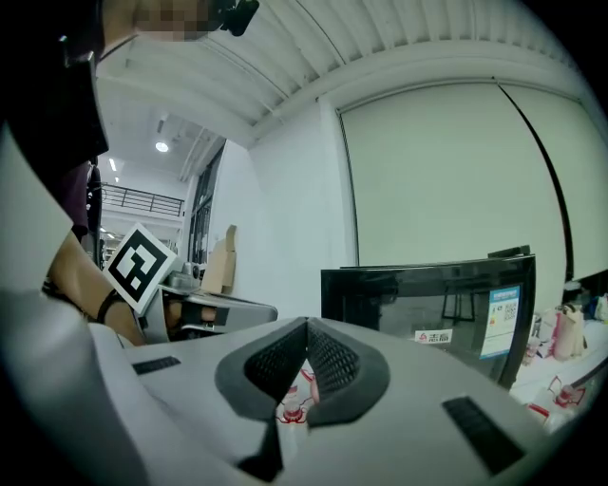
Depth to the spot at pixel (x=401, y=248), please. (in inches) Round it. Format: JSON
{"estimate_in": 31}

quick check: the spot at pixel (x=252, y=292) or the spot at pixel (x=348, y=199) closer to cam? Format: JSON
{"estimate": "spot at pixel (x=348, y=199)"}

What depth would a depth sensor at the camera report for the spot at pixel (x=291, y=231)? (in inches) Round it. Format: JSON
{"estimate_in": 43}

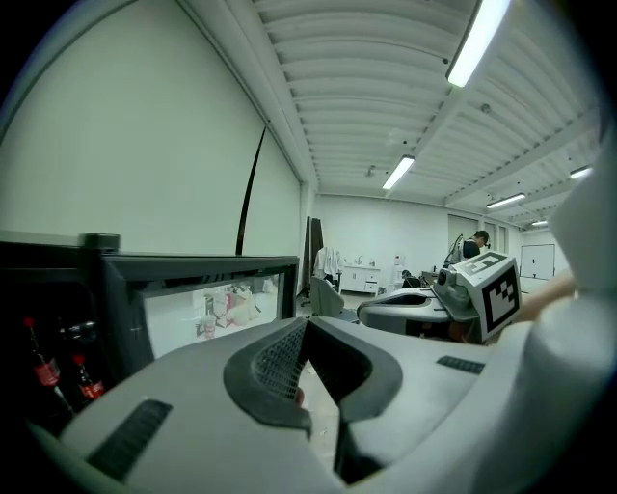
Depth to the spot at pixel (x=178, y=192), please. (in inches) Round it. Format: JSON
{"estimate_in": 27}

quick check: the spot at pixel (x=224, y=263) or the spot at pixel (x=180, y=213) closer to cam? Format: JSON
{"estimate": "spot at pixel (x=224, y=263)"}

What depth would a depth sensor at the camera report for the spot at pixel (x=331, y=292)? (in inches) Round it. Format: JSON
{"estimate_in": 48}

